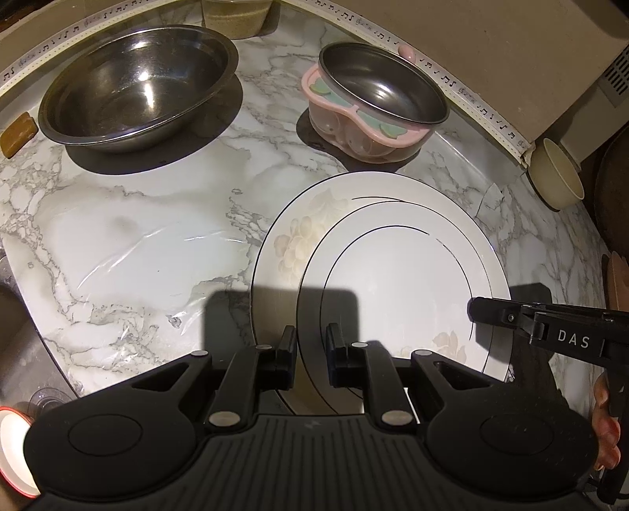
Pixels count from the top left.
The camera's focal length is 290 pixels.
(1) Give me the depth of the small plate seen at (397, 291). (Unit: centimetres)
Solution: I'd estimate 19.6cm.
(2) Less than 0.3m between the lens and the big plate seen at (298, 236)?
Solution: Yes.
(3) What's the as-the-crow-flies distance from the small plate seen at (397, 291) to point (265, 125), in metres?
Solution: About 0.188m, straight-line.
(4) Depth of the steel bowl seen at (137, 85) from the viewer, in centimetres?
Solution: Its depth is about 23.5cm.
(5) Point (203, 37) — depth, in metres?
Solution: It's roughly 0.218m from the lens.
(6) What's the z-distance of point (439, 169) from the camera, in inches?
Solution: Somewhere near 11.3in.
